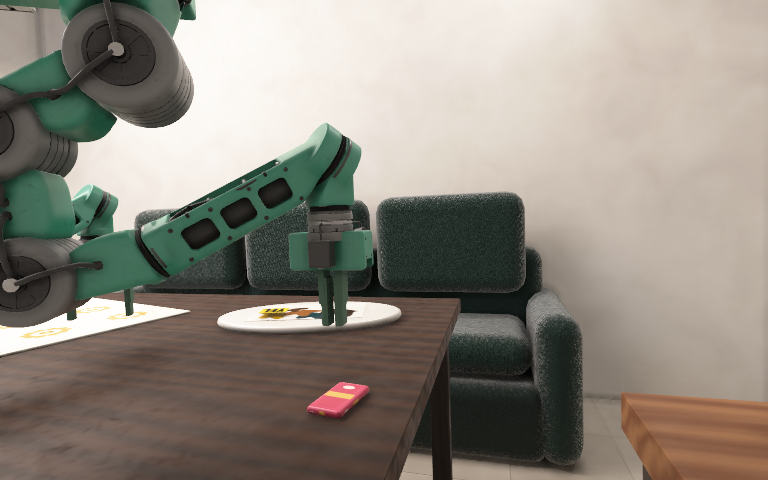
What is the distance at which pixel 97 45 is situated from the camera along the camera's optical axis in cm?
44.1

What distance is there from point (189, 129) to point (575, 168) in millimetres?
2490

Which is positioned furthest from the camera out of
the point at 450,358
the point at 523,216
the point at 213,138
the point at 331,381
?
the point at 213,138

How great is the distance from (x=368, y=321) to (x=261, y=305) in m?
0.495

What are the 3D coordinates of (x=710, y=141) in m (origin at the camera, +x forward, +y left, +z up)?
(2.002, -1.618, 0.488)

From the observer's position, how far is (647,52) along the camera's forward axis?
6.728ft

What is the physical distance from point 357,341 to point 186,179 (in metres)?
2.435

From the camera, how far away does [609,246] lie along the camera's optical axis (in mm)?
2148

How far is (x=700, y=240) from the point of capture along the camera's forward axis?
6.683ft

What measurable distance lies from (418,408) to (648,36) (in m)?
2.323

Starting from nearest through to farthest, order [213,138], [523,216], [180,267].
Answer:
[180,267] → [523,216] → [213,138]

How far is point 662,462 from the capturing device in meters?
0.400

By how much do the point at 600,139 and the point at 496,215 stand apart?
73.2 cm

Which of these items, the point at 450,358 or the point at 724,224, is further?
the point at 724,224

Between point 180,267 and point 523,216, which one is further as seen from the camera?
point 523,216

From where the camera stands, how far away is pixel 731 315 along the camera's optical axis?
202.0cm

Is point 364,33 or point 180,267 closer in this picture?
point 180,267

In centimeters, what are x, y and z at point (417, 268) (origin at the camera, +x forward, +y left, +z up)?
(210.4, -17.5, -14.9)

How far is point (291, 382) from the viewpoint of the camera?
0.678 meters

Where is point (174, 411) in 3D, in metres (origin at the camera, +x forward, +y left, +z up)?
(0.587, 0.304, -0.249)

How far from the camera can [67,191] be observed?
0.506 meters

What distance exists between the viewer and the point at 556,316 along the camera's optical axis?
5.245ft

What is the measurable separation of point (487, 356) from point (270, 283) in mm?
1295
